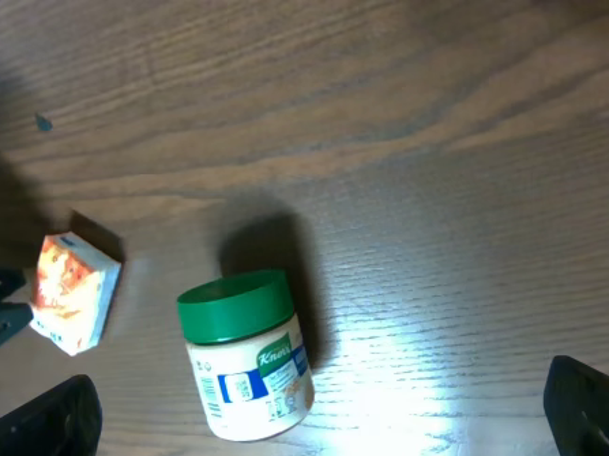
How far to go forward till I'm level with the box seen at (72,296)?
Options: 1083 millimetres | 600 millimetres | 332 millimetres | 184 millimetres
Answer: 184 millimetres
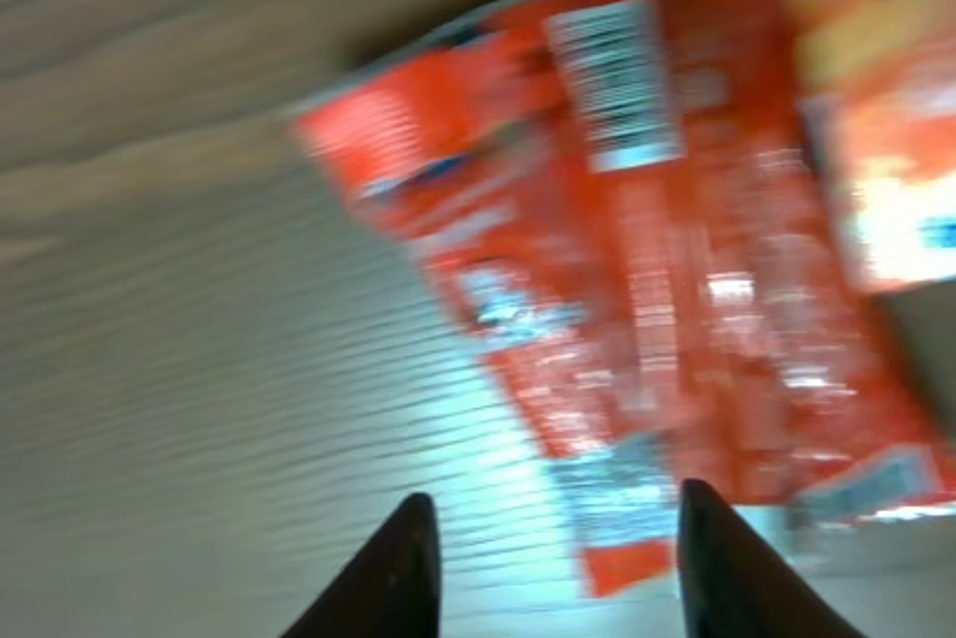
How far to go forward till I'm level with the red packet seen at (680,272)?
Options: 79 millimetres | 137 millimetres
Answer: 79 millimetres
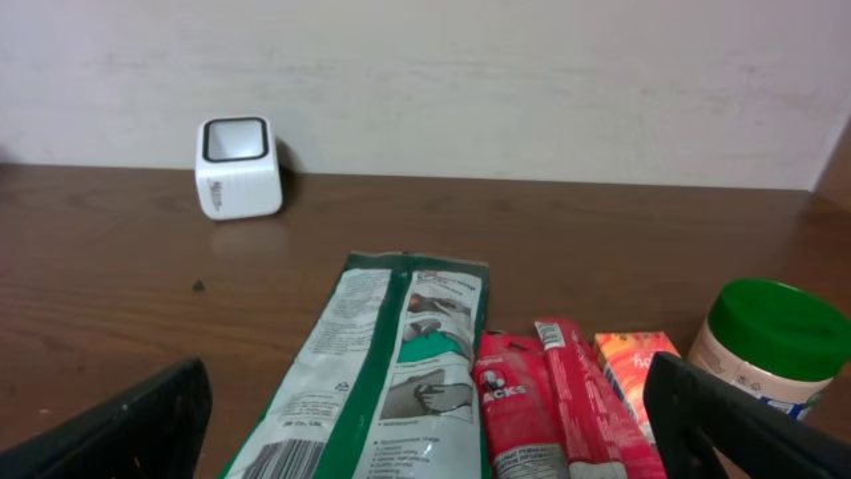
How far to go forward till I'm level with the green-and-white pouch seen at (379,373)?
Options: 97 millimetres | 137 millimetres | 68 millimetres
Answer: 137 millimetres
